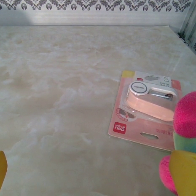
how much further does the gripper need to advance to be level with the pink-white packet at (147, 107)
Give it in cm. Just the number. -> 11.6
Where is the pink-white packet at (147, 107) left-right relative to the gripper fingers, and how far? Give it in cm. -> right by 7.6
